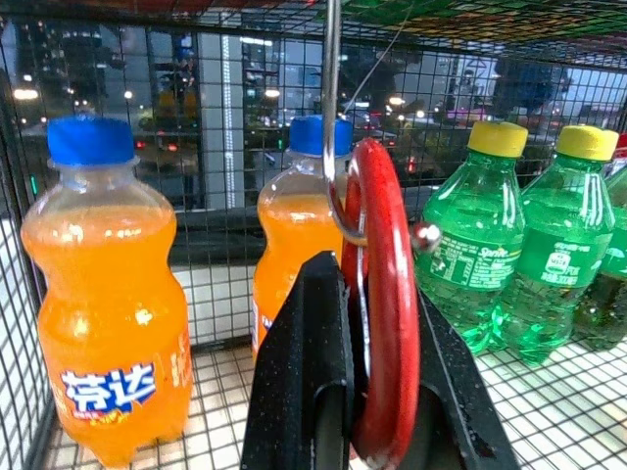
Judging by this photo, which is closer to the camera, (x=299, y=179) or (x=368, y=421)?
(x=368, y=421)

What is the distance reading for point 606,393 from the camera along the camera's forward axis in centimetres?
26.6

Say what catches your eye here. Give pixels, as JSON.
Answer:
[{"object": "hook", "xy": [337, 211]}, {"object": "red bottle opener", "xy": [384, 323]}]

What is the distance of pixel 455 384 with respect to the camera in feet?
0.206

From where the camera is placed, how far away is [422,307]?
0.235 feet

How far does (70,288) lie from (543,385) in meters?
0.296

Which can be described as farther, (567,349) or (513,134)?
(567,349)

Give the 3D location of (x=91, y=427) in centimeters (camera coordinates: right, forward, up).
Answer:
(-10.2, 17.3, -8.7)

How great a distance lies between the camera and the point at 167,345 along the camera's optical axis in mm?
177

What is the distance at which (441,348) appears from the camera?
6.7 cm

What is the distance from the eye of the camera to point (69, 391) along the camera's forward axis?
16.7cm

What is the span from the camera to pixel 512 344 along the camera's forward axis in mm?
287

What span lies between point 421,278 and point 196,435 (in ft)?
0.546

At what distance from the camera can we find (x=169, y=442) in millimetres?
207

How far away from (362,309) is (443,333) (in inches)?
0.60

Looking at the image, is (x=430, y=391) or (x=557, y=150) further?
(x=557, y=150)

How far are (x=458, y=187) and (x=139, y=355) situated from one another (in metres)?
0.198

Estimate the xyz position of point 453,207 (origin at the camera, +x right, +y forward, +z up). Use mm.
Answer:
(84, 236, 18)
